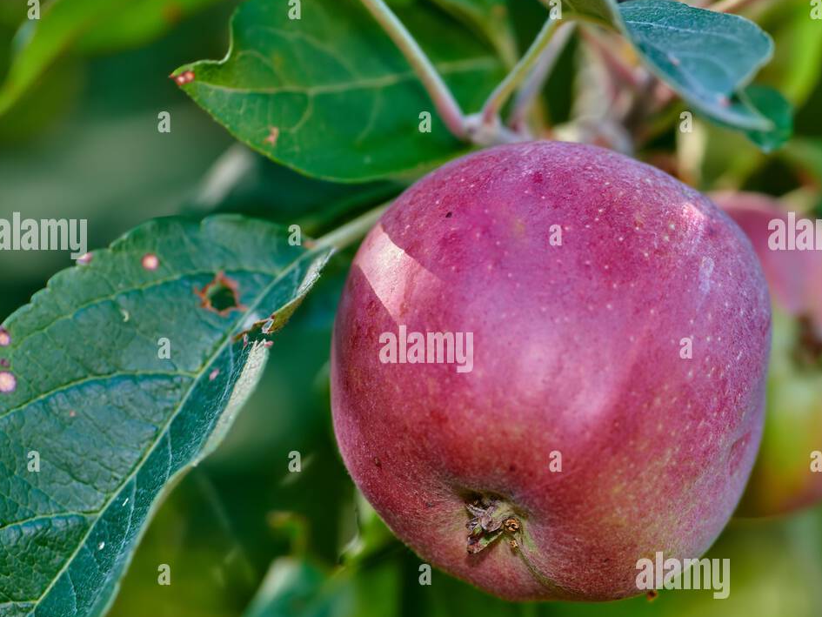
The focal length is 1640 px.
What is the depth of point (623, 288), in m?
0.237
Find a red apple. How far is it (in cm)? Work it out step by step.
Location: (551, 369)
Edges: (538, 597), (565, 145)
Size in pixels = √((565 − 538)² + (597 − 145)²) = 453 px
Actual size ≈ 6.7 cm
Distance = focal length × actual size / size in pixels = 1640 × 6.7 / 453 = 24.3 cm
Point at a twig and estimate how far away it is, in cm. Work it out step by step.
Location: (519, 71)
Edges: (482, 124), (558, 19)
Size in pixels = √((558 − 482)² + (124 − 19)²) = 130 px
Actual size ≈ 2.1 cm
Distance = focal length × actual size / size in pixels = 1640 × 2.1 / 130 = 26.5 cm
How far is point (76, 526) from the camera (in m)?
0.255
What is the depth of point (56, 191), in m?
0.454
